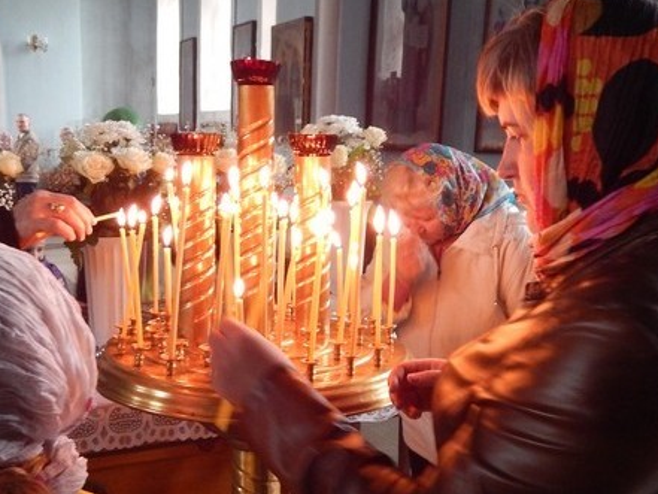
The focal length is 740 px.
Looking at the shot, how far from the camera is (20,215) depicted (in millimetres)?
1307

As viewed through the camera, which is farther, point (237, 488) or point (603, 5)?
point (237, 488)

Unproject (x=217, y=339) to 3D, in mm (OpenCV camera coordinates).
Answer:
(-154, 127, 1005)

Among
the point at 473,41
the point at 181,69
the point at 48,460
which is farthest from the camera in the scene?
the point at 181,69

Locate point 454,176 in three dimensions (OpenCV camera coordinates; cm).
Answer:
(39, -22, 236)

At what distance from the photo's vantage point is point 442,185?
2.35m

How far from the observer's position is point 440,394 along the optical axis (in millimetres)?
890

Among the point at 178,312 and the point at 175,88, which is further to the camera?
the point at 175,88

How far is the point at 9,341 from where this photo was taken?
1042mm

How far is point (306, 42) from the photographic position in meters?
6.83

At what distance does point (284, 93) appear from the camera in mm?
7295

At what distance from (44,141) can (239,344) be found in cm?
1290

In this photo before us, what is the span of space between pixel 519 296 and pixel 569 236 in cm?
128

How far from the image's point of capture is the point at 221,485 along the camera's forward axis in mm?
2514

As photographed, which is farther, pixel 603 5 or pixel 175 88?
pixel 175 88

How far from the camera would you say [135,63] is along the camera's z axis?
1360cm

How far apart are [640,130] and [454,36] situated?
22.4 feet

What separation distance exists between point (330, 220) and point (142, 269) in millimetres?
988

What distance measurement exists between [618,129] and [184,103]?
11.3m

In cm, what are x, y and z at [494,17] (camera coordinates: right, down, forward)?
(157, -219, 730)

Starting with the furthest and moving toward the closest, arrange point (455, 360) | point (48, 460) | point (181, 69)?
point (181, 69)
point (48, 460)
point (455, 360)

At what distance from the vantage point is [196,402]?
1.11 meters

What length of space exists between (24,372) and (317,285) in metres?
0.52
